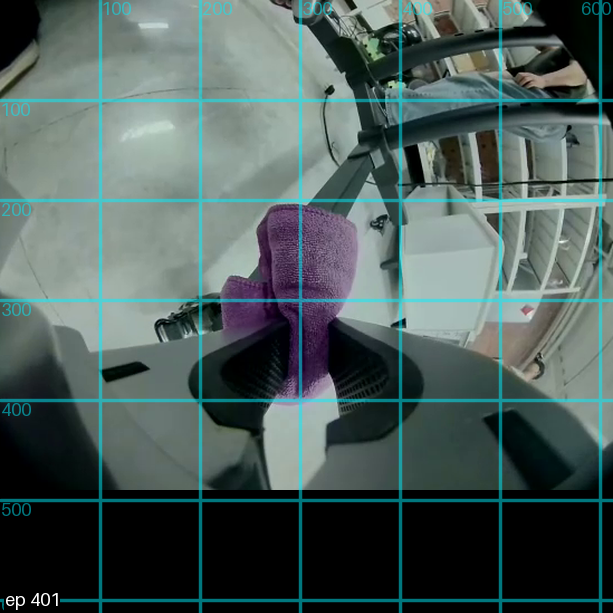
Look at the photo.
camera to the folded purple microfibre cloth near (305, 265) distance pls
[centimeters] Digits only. 9.8
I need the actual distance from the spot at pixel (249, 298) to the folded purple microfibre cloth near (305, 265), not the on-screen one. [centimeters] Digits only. 4.3
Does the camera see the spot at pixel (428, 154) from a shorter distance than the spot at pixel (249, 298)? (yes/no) no
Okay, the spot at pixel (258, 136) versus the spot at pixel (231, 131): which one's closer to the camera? spot at pixel (231, 131)
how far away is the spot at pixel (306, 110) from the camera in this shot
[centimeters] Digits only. 31.0
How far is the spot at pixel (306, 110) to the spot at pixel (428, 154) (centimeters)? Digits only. 139.3
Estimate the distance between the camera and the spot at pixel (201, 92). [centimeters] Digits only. 15.7
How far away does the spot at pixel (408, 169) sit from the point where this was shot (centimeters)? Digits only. 128.8
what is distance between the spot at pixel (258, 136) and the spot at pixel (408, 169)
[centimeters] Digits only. 153.8
